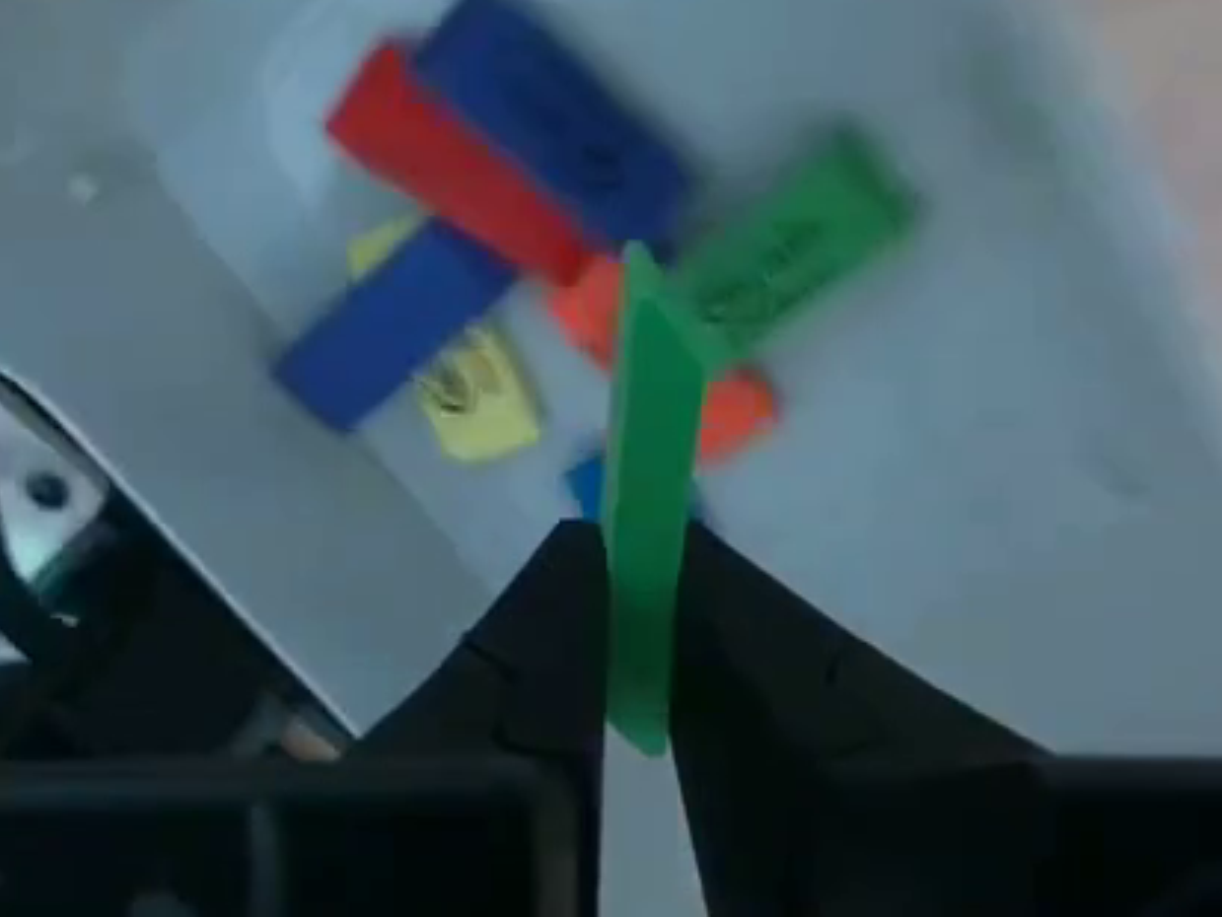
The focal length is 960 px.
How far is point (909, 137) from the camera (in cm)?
16.4
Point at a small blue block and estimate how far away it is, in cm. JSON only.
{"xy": [498, 69], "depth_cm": 16.0}
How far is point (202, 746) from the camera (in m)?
0.19
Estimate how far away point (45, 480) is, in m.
0.21
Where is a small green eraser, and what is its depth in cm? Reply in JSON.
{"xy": [821, 226], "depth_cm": 16.3}
